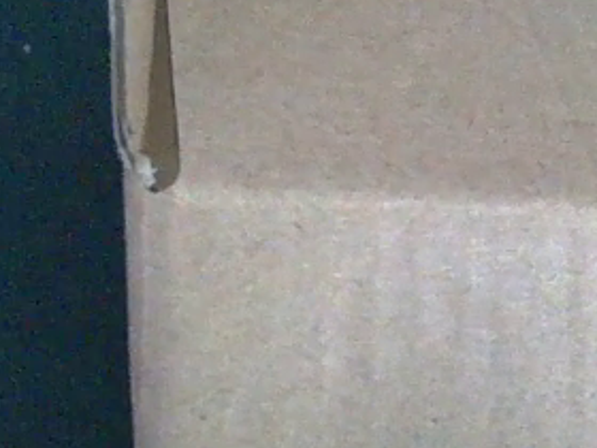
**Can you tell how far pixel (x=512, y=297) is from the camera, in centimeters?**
6.8 cm.

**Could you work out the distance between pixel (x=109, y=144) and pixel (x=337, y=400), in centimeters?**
12.2 cm.

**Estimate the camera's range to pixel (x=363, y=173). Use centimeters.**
6.8 cm.

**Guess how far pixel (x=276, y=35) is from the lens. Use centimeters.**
7.9 cm.

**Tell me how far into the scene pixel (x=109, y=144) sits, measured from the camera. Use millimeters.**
177 mm.

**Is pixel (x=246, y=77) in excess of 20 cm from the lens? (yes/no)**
No.

